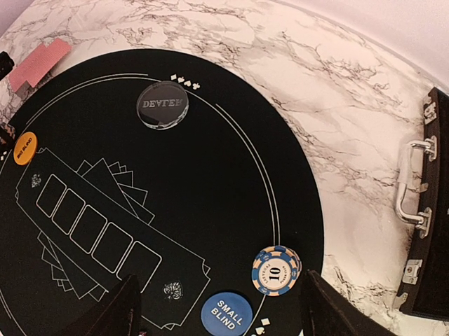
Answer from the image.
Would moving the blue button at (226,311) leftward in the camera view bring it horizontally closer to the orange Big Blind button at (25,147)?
yes
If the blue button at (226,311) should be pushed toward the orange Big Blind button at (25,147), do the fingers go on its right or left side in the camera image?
right
